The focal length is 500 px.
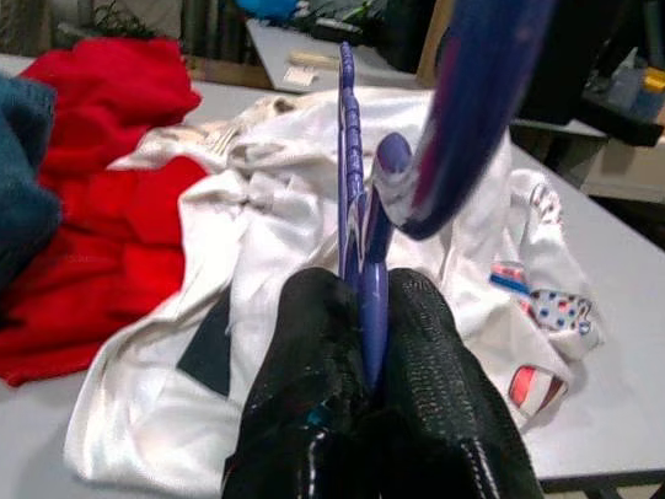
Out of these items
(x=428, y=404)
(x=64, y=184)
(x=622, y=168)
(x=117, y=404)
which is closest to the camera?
(x=428, y=404)

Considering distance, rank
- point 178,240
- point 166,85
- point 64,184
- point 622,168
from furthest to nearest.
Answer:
point 622,168 → point 166,85 → point 64,184 → point 178,240

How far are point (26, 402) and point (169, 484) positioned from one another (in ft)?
0.293

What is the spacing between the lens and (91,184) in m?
0.326

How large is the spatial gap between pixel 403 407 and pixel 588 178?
1173 millimetres

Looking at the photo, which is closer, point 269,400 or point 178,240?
point 269,400

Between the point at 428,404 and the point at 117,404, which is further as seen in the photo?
the point at 117,404

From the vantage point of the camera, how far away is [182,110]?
508mm

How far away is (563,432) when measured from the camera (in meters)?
0.299

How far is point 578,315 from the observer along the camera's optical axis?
12.25 inches

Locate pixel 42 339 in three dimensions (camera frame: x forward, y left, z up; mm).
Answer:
(244, 145, -45)

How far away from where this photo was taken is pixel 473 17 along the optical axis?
0.043 m

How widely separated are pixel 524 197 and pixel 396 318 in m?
0.297

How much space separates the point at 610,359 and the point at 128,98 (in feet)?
1.487

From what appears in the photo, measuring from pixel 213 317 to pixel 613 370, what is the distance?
11.60 inches

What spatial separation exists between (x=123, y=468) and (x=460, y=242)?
209 mm

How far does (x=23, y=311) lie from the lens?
24.5 cm

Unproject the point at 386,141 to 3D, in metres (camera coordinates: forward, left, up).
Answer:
(0.071, -0.008, 0.015)

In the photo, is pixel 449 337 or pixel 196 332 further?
pixel 196 332

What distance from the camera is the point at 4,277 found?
0.769 feet

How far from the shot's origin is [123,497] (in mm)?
198

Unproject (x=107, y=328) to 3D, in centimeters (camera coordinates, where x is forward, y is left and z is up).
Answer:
(24.9, 11.5, -4.0)

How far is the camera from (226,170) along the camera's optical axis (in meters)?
0.334
